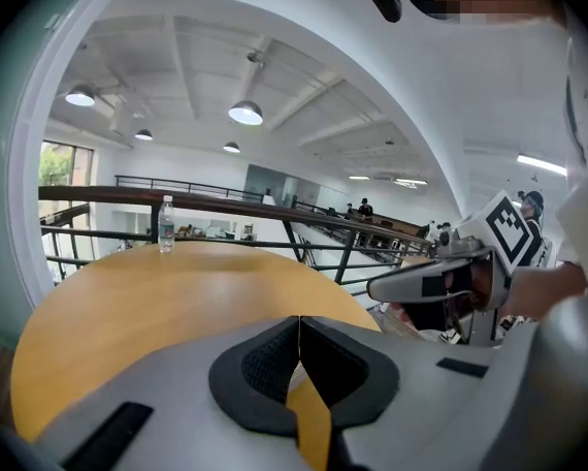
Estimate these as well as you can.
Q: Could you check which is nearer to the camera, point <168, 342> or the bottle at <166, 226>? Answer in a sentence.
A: Comparing how far point <168, 342> and the bottle at <166, 226> are from the camera, the nearer is point <168, 342>.
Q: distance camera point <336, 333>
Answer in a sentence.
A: In camera coordinates, point <336, 333> has a depth of 7 cm.
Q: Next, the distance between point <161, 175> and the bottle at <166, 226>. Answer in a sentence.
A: Taking depth into account, point <161, 175> and the bottle at <166, 226> are 633 cm apart.
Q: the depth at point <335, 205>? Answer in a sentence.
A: Point <335, 205> is at a depth of 727 cm.
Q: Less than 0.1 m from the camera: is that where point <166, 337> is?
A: No
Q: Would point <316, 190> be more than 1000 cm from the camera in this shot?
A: No
